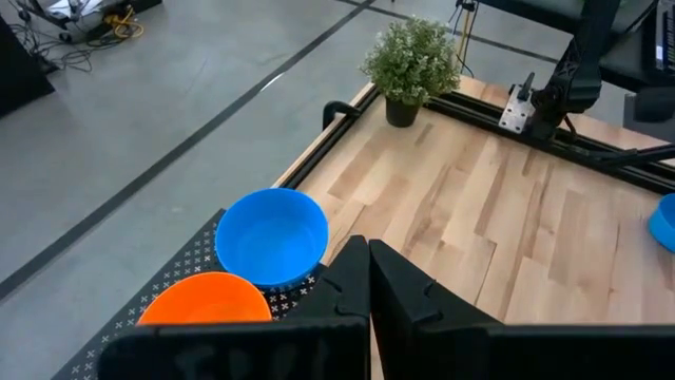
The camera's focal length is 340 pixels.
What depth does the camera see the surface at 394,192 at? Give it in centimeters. 64.5 cm.
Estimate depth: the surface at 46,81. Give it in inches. 84.1 in.
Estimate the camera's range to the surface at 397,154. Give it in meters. 0.707 m.
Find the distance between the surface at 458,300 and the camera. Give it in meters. 0.068 m.
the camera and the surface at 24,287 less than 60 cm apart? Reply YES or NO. NO.
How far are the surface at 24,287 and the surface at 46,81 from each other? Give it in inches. 57.1 in.
